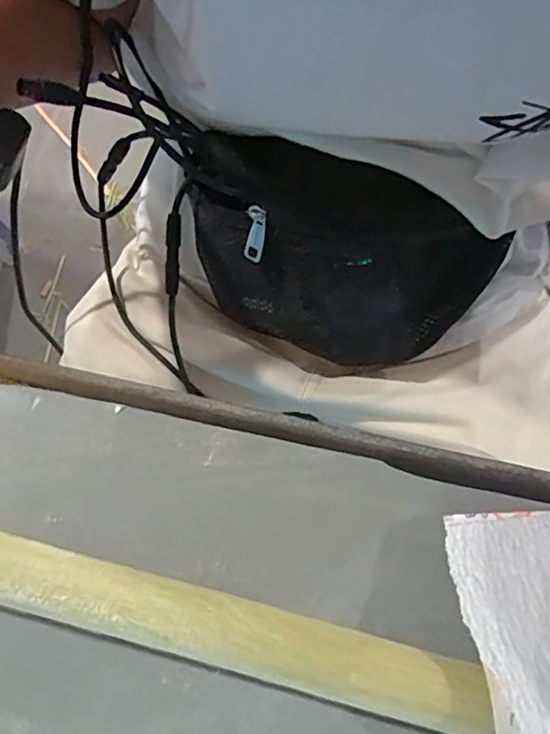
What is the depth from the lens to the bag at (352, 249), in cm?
38.0
